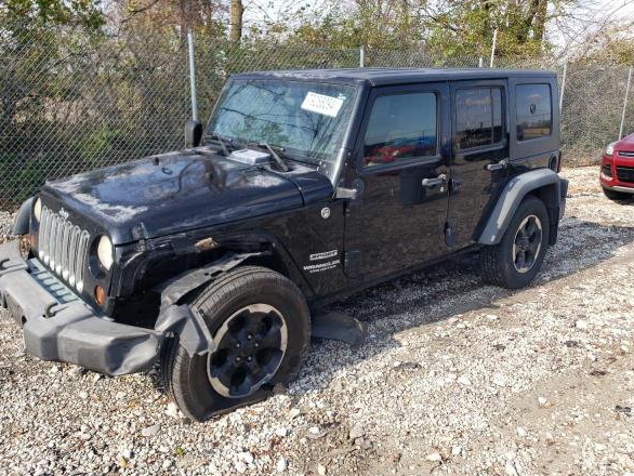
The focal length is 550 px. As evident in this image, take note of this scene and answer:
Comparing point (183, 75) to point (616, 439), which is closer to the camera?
point (616, 439)

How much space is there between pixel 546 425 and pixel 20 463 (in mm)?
2779

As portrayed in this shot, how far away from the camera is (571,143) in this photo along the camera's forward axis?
12.8m

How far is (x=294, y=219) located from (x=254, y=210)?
0.28m

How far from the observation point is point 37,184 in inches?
259

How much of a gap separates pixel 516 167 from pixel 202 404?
3.34 metres

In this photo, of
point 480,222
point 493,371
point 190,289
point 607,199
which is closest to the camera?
point 190,289

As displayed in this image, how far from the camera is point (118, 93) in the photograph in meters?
6.89

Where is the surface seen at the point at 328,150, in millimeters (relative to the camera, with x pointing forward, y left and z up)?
(3510, -72, 556)

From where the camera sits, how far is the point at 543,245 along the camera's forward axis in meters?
5.25

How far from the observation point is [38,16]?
23.5 ft

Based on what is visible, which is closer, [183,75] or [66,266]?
[66,266]

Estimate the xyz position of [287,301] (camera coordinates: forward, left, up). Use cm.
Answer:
(316, 17, -36)

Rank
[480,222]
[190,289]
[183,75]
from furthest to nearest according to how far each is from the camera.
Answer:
[183,75] > [480,222] > [190,289]

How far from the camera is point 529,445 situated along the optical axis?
2.95 metres

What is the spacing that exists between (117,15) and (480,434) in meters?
10.3

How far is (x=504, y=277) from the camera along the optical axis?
192 inches

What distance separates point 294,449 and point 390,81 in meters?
2.36

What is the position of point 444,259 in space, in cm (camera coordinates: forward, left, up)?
(445, -102, -17)

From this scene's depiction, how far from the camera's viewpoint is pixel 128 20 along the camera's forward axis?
995 centimetres

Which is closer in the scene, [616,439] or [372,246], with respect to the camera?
[616,439]

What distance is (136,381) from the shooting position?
342 centimetres

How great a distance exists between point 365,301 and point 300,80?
1.91m
